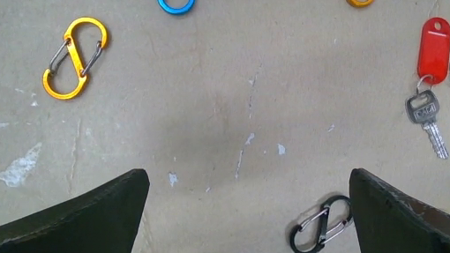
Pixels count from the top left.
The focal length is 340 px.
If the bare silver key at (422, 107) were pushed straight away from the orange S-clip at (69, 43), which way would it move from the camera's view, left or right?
Right
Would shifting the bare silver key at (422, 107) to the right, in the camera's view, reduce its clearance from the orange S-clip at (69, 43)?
No
